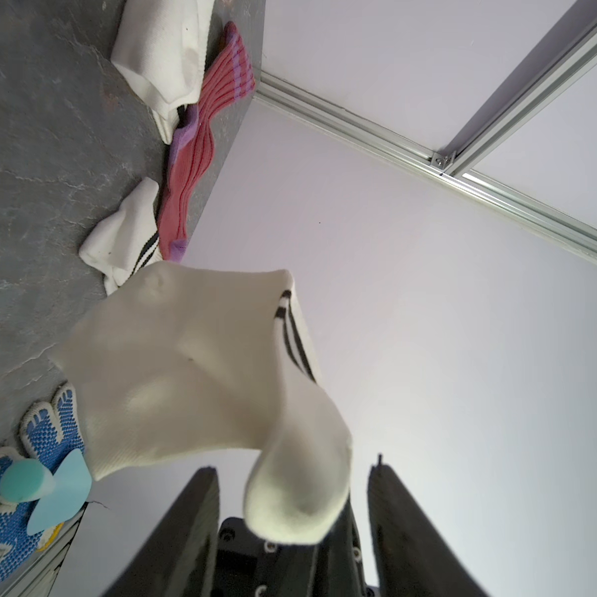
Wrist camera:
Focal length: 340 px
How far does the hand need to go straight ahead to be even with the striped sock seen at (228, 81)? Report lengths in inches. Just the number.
14.2
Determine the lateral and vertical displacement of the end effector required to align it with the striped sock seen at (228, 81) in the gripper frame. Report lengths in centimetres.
6.3 left, 11.7 up
